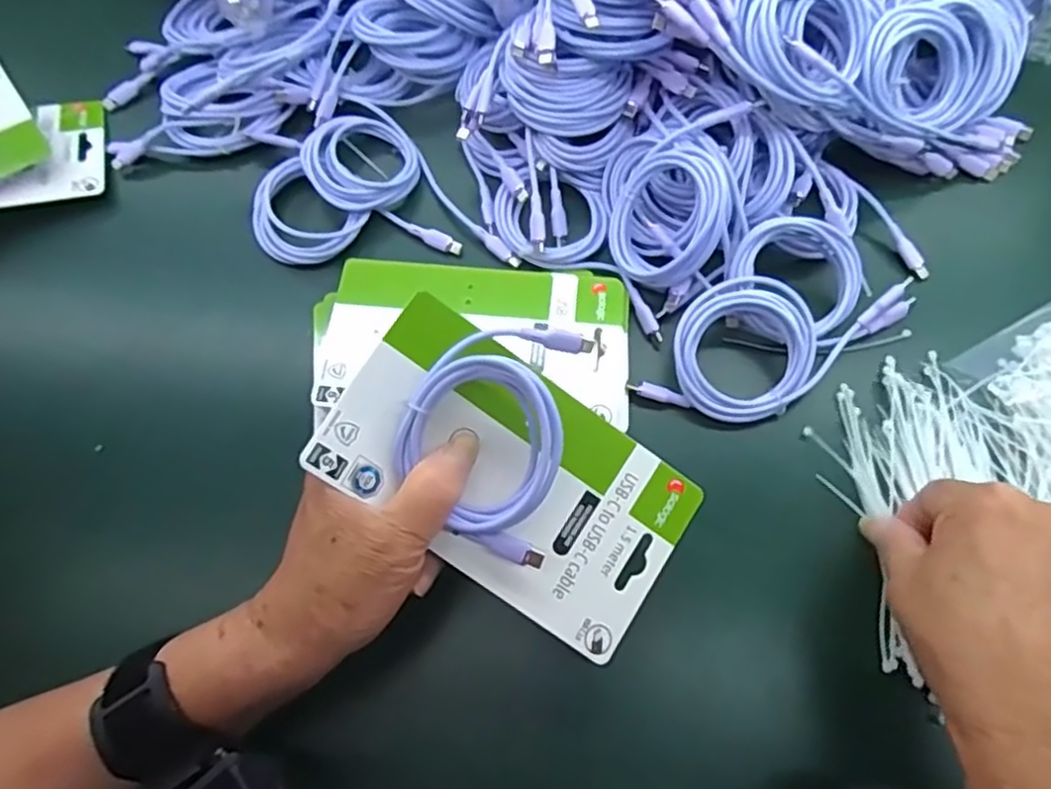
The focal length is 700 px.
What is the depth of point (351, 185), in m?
0.468
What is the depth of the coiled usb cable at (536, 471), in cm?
33.6
